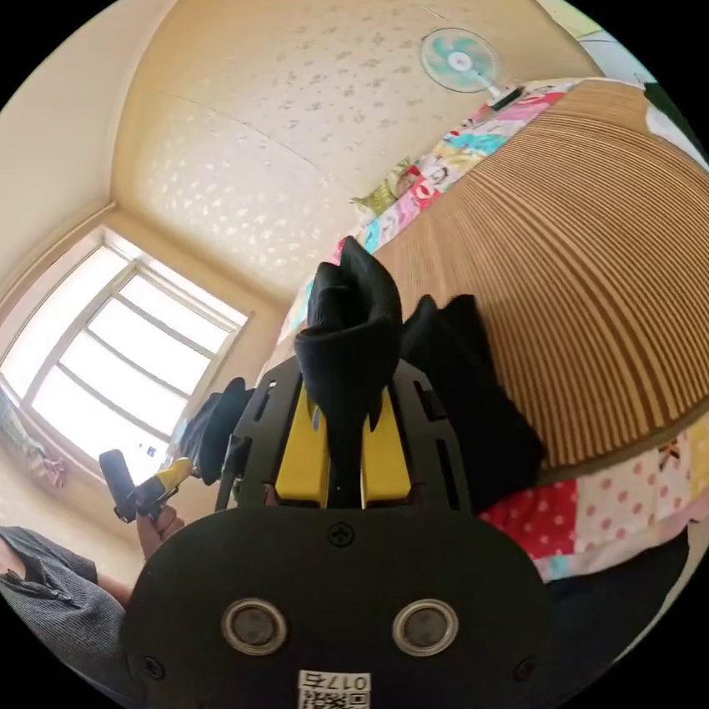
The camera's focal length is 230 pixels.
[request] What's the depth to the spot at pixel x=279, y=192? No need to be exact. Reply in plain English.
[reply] The picture puts the spot at pixel x=279, y=192 at a depth of 1.4 metres.
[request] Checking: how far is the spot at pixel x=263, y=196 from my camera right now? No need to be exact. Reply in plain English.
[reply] Measured from the camera, the spot at pixel x=263, y=196 is 1.4 metres away.
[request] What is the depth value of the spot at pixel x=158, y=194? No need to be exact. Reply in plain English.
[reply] In this image, the depth of the spot at pixel x=158, y=194 is roughly 1.3 metres.
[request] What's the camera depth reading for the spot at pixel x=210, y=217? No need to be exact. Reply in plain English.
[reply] The spot at pixel x=210, y=217 sits 1.5 metres from the camera.
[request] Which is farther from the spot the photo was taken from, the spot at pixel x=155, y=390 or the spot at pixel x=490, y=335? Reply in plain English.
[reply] Checking the spot at pixel x=155, y=390 against the spot at pixel x=490, y=335, the farther from the camera turns out to be the spot at pixel x=155, y=390.
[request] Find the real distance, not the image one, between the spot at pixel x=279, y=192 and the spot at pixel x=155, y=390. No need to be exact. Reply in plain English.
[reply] Taking depth into account, the spot at pixel x=279, y=192 and the spot at pixel x=155, y=390 are 1.8 metres apart.
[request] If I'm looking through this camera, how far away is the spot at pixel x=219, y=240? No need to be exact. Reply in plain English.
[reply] The scene depth at the spot at pixel x=219, y=240 is 1.7 metres.
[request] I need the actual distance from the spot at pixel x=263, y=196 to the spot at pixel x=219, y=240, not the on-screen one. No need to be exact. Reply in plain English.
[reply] The spot at pixel x=219, y=240 lies at a distance from the spot at pixel x=263, y=196 of about 0.7 metres.
